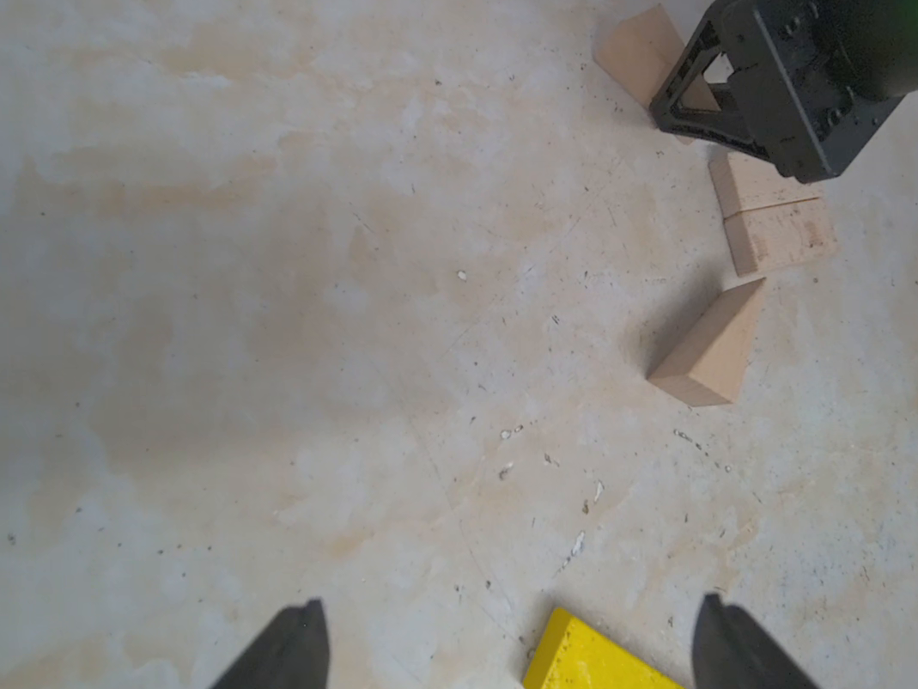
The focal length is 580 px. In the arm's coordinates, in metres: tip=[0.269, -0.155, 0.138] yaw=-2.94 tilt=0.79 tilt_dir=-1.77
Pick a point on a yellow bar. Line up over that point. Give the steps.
Yellow bar: pixel (587, 679)
Where the gripper would land: (361, 522)
Gap right in the image ≈ 0.084 m
Gap up in the image ≈ -0.054 m
Image right, in the arm's axes = (cos(yaw), sin(yaw)) = (cos(-2.94), sin(-2.94)) = (-0.980, -0.200)
Image up, in the arm's axes = (-sin(yaw), cos(yaw)) = (0.200, -0.980)
Move = gap right · image right + gap up · image up = 0.084 · (-0.980, -0.200) + (-0.054) · (0.200, -0.980) = (-0.093, 0.036) m
Target = tip + move = (0.269, -0.155) + (-0.093, 0.036) = (0.176, -0.119) m
Distance to move = √((-0.093)² + 0.036²) = 0.100 m
Lined up before moving (within 0.02 m)? 0.100 ≥ 0.02, so no
